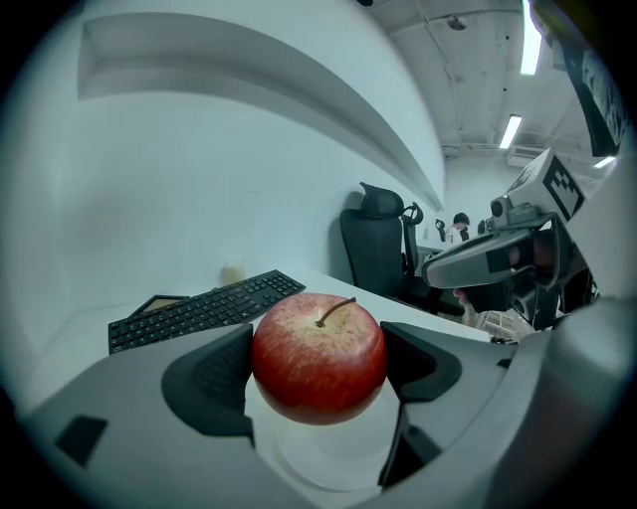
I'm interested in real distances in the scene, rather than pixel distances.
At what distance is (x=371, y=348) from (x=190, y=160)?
52.2 centimetres

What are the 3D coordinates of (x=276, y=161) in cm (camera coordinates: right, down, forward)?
(-14.8, -31.2, 45.8)

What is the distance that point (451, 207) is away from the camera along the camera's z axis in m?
3.36

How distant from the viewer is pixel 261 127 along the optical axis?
39.2 centimetres

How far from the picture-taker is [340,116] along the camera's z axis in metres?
0.60

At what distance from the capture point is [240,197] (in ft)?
1.33

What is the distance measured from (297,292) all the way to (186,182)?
1.399 ft

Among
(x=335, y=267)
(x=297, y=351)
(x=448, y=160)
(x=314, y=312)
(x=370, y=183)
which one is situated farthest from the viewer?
(x=448, y=160)

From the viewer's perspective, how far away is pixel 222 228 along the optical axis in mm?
388

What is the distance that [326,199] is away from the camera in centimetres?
64.7

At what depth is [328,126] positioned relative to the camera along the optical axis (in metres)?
0.57

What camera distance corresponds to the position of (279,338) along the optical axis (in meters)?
0.07

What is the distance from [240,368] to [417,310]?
41.0 cm

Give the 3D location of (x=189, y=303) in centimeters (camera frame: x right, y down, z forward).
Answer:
(-27.1, 10.7, 24.7)

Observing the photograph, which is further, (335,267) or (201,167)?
(335,267)

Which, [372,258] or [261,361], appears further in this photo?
[372,258]

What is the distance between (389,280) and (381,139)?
91.1cm

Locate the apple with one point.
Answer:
(319, 357)

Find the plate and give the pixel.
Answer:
(321, 460)
